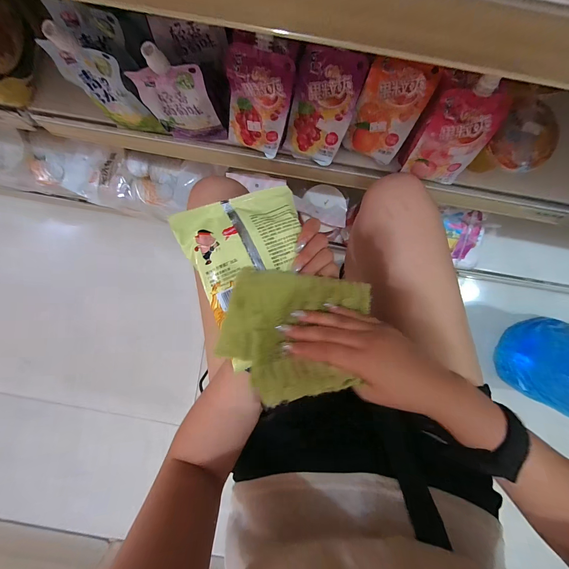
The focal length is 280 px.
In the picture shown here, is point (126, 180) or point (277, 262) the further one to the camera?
point (126, 180)

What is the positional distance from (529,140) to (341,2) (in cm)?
33.0

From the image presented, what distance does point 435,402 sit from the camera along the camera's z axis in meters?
0.25

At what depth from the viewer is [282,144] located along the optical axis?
409 mm

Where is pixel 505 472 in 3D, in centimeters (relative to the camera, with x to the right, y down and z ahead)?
(19.1, 16.2, 24.2)

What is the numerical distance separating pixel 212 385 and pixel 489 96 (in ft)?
1.48

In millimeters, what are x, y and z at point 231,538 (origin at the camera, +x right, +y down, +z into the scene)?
(-62, 297, 328)

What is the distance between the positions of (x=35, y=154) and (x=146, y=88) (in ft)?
1.56

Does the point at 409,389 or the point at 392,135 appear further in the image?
the point at 392,135

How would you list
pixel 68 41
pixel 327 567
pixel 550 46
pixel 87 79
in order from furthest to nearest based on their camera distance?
pixel 87 79, pixel 68 41, pixel 327 567, pixel 550 46

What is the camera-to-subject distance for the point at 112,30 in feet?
0.99

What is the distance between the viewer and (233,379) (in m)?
0.33

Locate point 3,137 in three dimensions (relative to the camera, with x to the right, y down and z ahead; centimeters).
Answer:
(-58.8, -30.7, 58.8)

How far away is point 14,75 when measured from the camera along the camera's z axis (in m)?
0.38

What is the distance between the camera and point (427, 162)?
0.38m

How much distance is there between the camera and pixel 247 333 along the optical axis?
10.83 inches

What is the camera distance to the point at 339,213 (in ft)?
1.82

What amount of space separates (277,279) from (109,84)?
0.30m

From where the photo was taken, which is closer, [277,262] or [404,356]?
[404,356]

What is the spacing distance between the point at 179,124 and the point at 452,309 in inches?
17.04

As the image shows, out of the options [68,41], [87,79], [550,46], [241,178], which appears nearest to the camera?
[550,46]

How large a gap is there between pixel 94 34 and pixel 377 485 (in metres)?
0.57

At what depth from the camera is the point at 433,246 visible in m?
0.36
